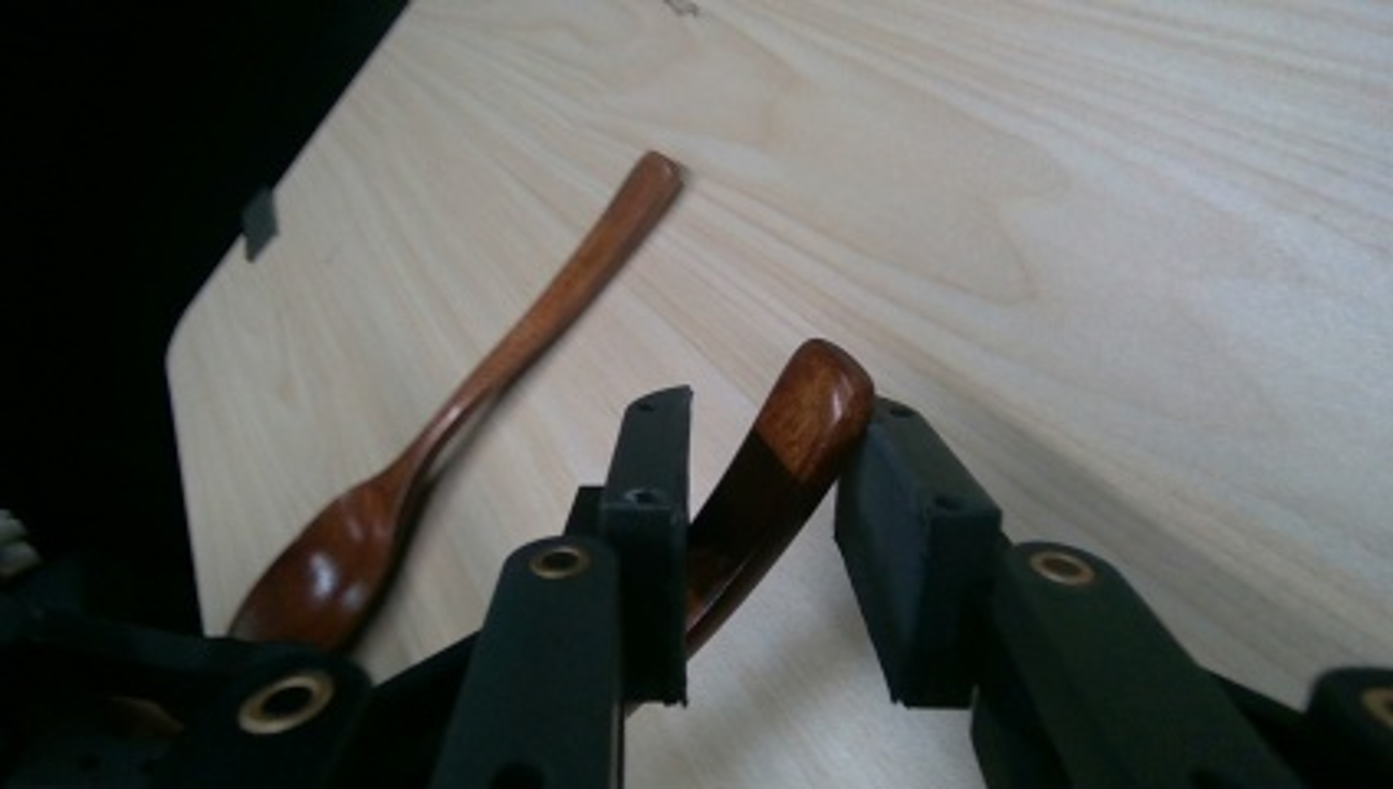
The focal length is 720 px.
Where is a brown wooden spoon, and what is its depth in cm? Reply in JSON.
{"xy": [816, 415], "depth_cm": 8.9}
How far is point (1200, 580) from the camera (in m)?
0.099
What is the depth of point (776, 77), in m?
0.183
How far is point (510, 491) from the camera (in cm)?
18.3
